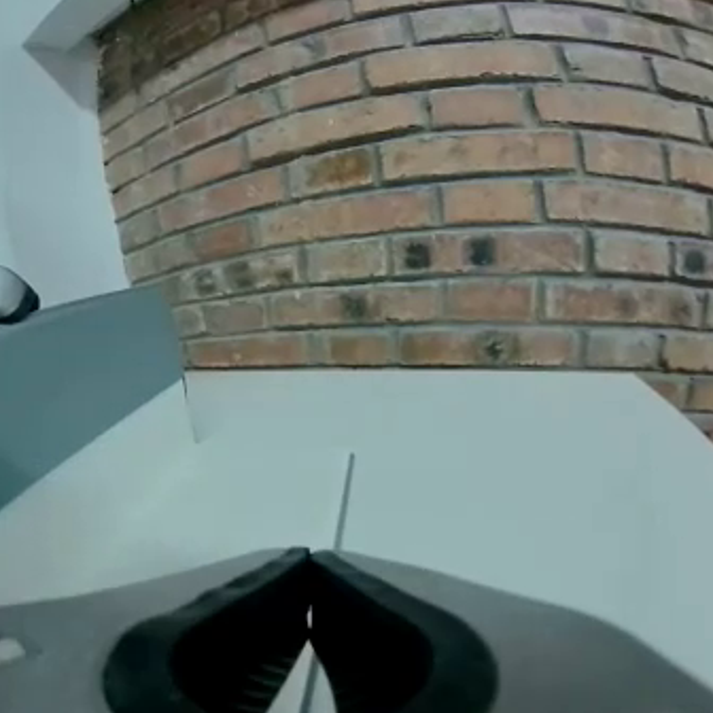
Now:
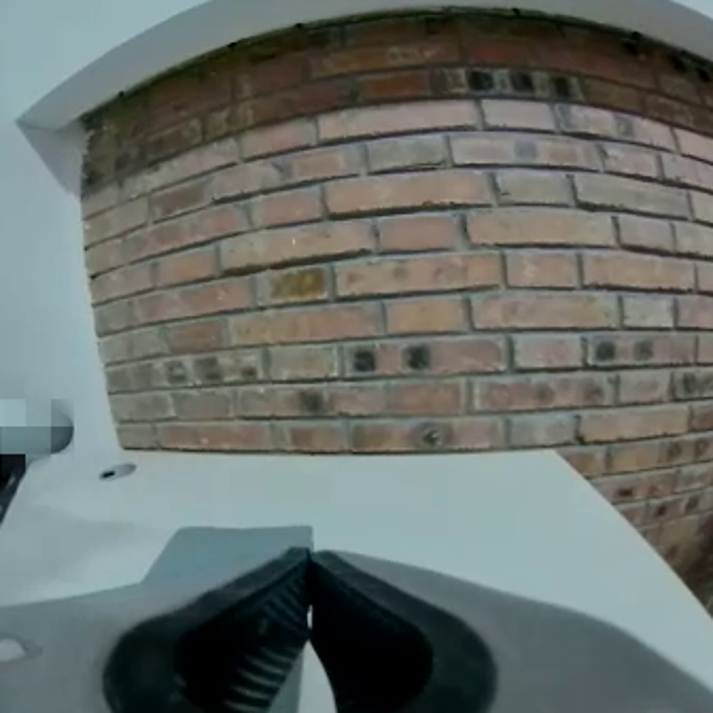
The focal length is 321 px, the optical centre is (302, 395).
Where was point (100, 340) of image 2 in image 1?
[126, 257]
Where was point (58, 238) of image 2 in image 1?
[76, 155]
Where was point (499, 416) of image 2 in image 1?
[575, 328]
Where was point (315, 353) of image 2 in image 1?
[358, 248]
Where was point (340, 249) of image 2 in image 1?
[386, 126]
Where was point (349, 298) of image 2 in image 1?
[397, 182]
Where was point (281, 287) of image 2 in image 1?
[317, 175]
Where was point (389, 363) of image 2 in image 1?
[447, 259]
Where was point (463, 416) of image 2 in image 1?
[533, 326]
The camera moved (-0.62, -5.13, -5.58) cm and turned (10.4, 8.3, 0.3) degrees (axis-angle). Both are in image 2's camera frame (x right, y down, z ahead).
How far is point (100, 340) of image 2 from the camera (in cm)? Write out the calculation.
Match in image 1: (126, 257)
Lens distortion: too large to triangulate
Estimated depth ≈ 57.8 cm
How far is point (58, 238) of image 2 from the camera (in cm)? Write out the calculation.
Match in image 1: (76, 155)
Lens distortion: too large to triangulate
Estimated depth ≈ 49.0 cm
